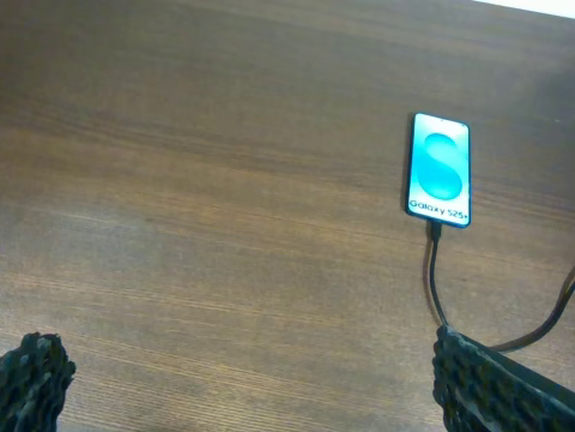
pixel 174,211-to-pixel 259,59 depth gap:
12.4cm
estimated 3D distance, pixel 240,328 to pixel 265,96:
29.9cm
pixel 240,328 z-depth:
37.6cm
pixel 386,307 z distance from camera:
41.2cm
nearest to cam (pixel 411,39|pixel 265,96):
pixel 265,96
camera depth of pixel 562,127:
57.9cm
